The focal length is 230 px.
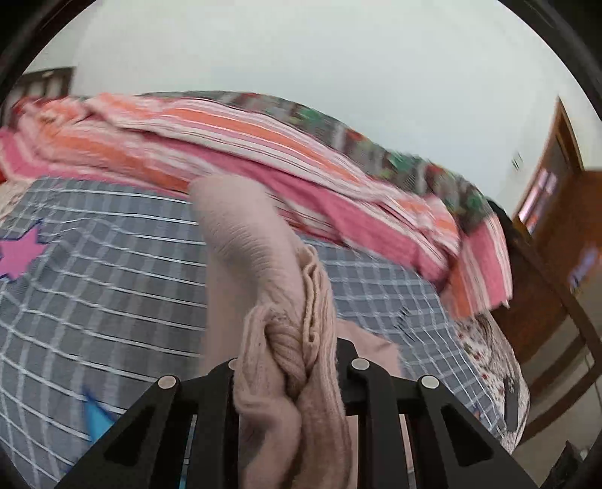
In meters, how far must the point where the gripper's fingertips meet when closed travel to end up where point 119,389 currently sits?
0.184

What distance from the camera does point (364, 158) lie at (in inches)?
22.39

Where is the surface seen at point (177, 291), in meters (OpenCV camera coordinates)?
(-0.157, 0.039, 0.275)

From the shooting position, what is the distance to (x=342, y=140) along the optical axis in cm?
53.9

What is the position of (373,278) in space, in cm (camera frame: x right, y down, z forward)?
(15.6, 3.4, 46.1)

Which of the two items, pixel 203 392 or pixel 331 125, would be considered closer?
pixel 203 392

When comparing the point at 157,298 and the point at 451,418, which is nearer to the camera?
the point at 451,418

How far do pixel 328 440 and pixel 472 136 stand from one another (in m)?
1.035

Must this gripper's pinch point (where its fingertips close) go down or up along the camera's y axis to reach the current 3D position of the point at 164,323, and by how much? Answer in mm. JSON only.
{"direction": "down", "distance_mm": 35}

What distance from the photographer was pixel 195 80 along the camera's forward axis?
480 mm

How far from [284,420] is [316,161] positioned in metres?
0.473

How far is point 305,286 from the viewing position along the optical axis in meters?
0.101

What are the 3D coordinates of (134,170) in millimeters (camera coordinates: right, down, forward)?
(-352, -197, 381)

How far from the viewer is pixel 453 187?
530mm

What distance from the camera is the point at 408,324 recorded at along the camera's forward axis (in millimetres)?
410

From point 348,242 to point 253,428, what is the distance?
0.462 meters

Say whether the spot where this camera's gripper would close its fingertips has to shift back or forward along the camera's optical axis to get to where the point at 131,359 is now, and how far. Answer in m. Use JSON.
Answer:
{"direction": "forward", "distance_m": 0.041}

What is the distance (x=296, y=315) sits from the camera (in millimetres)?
91

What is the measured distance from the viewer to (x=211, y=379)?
7.1cm

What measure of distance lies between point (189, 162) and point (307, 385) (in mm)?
459

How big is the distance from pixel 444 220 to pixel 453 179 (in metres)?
0.141

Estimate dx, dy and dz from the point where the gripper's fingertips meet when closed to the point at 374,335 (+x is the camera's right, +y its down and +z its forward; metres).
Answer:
(0.117, 0.076, 0.195)

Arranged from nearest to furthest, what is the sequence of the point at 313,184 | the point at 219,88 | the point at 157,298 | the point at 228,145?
the point at 157,298 → the point at 228,145 → the point at 313,184 → the point at 219,88

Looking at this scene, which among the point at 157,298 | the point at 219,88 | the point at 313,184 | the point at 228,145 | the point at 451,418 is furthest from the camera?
the point at 219,88

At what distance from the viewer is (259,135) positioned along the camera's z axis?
1.368 feet

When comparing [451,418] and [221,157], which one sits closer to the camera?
[451,418]

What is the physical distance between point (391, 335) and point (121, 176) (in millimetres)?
643
